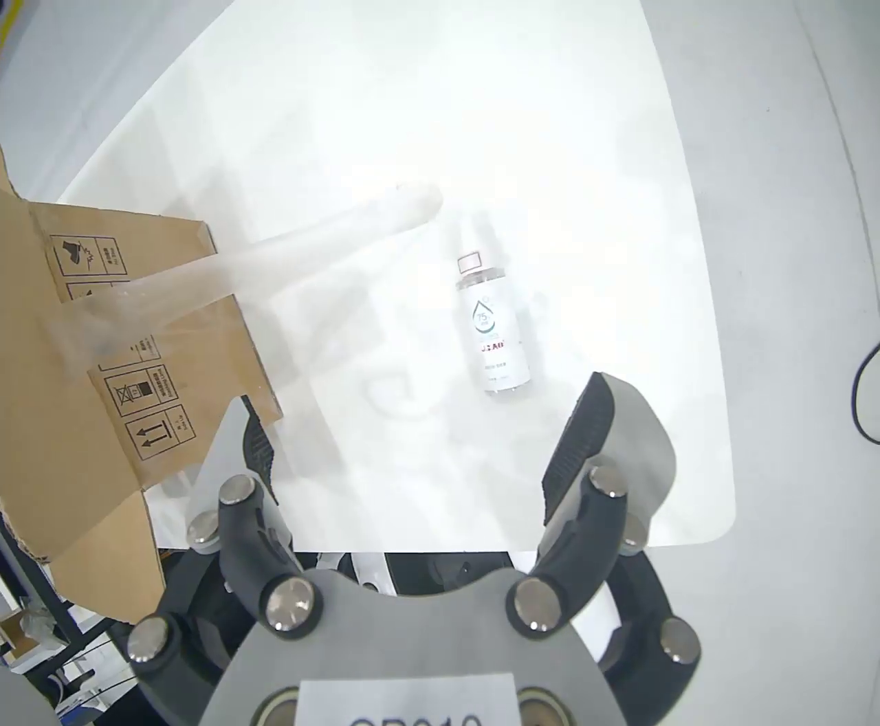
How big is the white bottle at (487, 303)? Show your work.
Real span ≈ 13.5 cm
Edge pixels: (465, 221), (511, 389)
Span in the image = √((511 - 465)² + (389 - 221)²) = 174 px
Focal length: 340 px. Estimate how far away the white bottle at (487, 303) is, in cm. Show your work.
Depth = focal length × real span / span in the image = 340 × 13.5 / 174 = 26.4 cm
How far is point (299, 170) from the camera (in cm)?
31.4
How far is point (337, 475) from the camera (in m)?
0.40
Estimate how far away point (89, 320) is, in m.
0.23
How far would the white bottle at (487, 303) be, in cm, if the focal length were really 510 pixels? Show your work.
Depth = focal length × real span / span in the image = 510 × 13.5 / 174 = 39.6 cm
